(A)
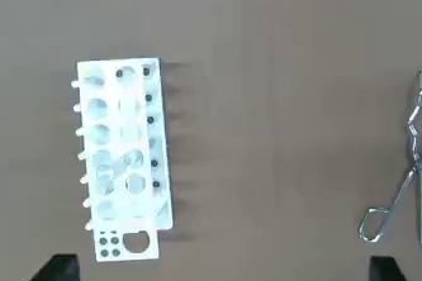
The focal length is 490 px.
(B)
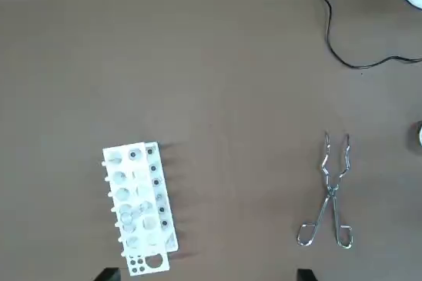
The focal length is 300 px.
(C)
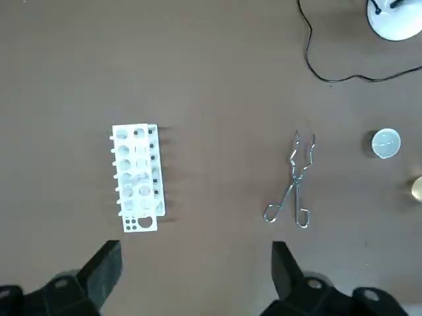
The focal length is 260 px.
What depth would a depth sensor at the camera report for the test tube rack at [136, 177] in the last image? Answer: roughly 51.6 centimeters
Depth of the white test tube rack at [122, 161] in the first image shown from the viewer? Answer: roughly 53.0 centimeters
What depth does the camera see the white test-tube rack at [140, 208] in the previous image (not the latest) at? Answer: roughly 49.7 centimeters
